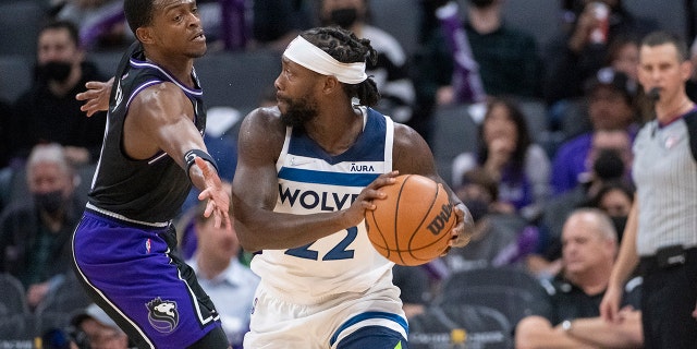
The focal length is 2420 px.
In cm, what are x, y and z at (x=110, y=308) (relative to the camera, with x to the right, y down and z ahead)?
(-111, 62, 1134)

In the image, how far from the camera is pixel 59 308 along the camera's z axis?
1919 centimetres

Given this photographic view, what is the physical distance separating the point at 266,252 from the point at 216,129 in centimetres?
1041

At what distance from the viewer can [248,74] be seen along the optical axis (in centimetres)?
2409

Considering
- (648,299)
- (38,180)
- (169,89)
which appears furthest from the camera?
(38,180)

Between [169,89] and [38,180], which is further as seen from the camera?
[38,180]

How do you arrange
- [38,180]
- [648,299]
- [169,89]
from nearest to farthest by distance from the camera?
[169,89]
[648,299]
[38,180]

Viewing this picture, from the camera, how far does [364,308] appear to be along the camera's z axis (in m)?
11.6

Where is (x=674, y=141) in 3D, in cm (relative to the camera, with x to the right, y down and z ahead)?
(201, -20, 1493)

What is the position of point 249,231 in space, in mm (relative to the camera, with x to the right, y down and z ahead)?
(-447, 259, 10969)

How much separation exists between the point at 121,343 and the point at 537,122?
709cm

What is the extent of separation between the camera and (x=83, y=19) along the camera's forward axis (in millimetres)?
25969

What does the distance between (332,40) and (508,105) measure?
9800 millimetres

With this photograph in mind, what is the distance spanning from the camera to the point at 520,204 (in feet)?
70.2

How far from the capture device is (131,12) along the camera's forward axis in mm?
11305

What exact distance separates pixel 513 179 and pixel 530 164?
0.70 feet

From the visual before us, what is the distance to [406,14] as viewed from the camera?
24.7m

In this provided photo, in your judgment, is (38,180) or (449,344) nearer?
(449,344)

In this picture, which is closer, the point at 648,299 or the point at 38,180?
the point at 648,299

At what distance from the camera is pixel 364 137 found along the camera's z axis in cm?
1174

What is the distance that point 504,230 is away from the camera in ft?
65.4

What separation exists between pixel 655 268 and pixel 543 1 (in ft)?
32.6

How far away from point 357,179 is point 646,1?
1293 centimetres
